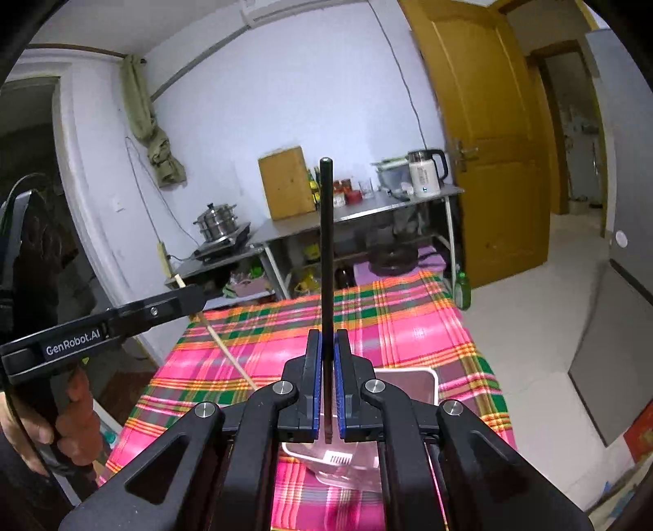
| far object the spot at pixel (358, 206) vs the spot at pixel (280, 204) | the spot at pixel (280, 204) |
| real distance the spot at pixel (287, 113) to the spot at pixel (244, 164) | 0.45 meters |
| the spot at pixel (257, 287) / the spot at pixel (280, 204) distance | 0.59 meters |
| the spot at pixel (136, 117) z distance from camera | 1.06 meters |
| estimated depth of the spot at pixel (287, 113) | 1.39 meters |
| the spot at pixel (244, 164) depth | 1.55 meters |
